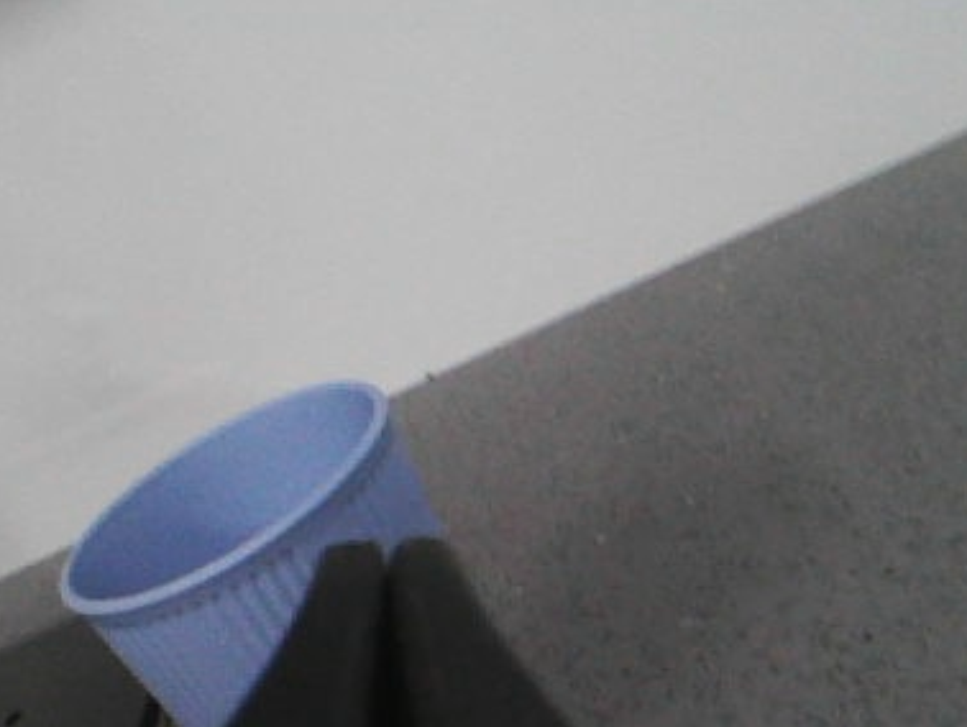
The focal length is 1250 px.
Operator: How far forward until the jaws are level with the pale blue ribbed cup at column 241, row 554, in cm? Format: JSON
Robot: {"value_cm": 11.5}
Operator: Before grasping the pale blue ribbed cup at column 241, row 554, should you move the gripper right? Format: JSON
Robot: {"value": false}
